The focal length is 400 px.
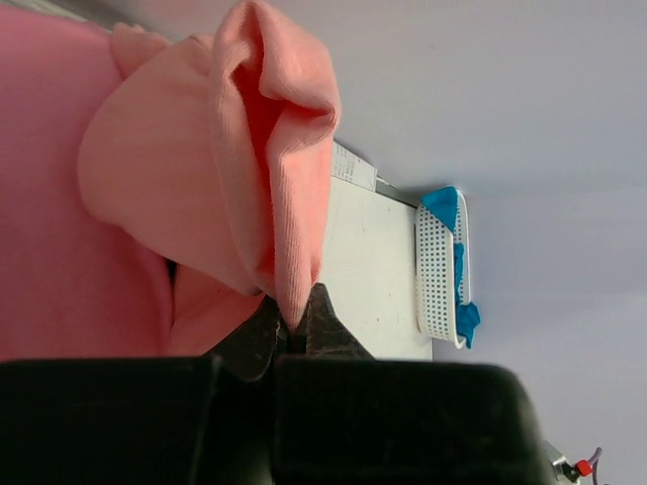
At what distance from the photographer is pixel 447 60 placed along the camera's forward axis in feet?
1.069

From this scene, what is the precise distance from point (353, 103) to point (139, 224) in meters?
0.315

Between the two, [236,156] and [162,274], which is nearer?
[236,156]

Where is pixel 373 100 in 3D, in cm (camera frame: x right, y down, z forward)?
(6.0, -15.3, 41.5)

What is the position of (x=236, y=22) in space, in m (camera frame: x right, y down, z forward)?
(-0.022, -0.061, 0.108)

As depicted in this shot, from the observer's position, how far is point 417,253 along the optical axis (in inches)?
34.74

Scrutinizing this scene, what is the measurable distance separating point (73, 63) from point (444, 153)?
53.1 centimetres

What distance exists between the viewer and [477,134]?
20.67 inches

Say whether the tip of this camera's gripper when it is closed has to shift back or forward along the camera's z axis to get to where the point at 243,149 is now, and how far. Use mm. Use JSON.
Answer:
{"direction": "back", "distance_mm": 39}

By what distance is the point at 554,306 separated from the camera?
94.6 cm

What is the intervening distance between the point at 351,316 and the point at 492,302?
589mm

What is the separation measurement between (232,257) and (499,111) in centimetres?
40.9

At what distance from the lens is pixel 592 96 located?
391mm

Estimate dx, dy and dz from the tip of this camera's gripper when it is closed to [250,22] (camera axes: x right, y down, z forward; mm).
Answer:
(-13, -79, -40)

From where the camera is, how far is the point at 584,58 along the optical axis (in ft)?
1.043

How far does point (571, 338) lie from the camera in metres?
0.926

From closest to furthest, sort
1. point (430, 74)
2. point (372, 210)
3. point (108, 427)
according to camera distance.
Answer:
1. point (108, 427)
2. point (430, 74)
3. point (372, 210)

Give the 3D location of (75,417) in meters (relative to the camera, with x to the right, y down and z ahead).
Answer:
(-0.019, 0.014, 0.032)

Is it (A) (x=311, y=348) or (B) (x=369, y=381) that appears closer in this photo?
(B) (x=369, y=381)

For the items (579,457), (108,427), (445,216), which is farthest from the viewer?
(579,457)

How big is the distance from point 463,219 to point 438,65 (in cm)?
74.6

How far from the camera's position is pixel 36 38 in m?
0.177

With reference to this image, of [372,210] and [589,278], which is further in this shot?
[589,278]

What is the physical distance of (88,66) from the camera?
0.647 feet

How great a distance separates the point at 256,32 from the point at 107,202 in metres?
0.111

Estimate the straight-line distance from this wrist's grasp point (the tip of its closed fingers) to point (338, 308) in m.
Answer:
0.404

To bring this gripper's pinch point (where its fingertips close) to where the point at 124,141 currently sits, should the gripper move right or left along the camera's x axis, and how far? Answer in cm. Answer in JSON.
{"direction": "left", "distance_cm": 7.8}
